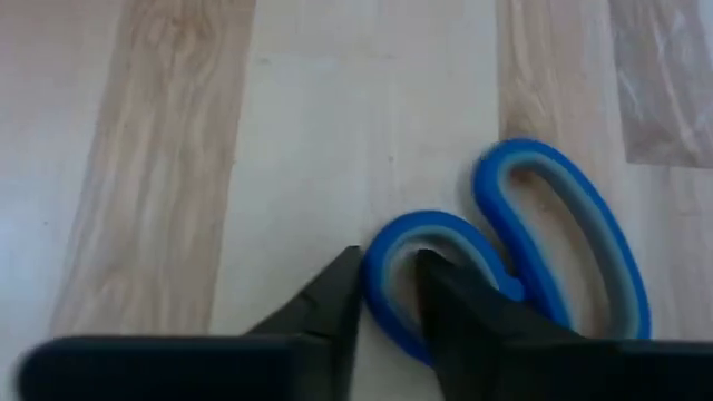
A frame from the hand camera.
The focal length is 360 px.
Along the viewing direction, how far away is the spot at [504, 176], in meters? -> Depth: 0.096 m.
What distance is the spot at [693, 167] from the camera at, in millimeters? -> The depth is 111 mm.
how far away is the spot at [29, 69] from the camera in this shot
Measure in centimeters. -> 10.8 cm from the camera.
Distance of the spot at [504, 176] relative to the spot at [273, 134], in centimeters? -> Somewhere around 6.6 cm.
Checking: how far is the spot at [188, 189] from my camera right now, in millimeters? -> Roughly 103 mm.
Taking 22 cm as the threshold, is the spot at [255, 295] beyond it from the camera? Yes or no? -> No.
